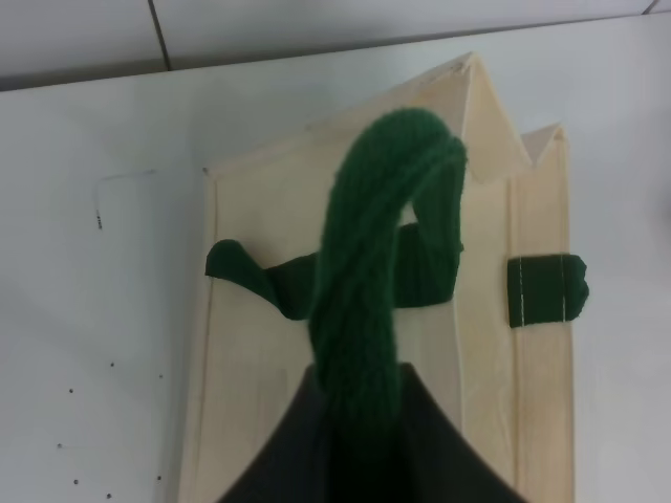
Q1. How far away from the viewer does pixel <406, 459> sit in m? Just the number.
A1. 0.089

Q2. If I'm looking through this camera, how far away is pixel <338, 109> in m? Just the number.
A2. 0.503

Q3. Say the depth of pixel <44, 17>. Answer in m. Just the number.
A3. 0.446

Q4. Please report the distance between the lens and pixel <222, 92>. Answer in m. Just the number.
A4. 0.496

